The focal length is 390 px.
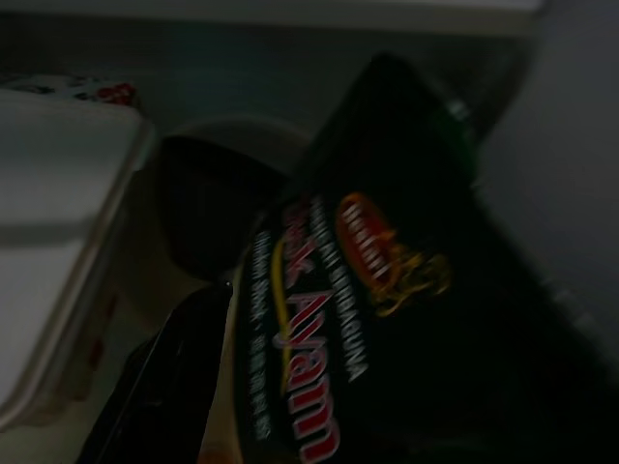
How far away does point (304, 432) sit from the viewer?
10.5cm

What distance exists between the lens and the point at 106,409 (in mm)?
69

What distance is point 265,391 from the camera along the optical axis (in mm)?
112

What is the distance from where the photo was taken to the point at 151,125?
8.93 inches

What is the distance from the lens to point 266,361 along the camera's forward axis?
0.117 m

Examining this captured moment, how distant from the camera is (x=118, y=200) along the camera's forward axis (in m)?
0.194

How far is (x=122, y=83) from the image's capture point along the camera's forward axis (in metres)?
0.276

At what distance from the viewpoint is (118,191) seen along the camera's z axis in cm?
19.6

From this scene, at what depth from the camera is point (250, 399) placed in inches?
4.45

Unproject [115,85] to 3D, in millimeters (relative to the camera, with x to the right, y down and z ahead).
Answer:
(-138, -103, 275)
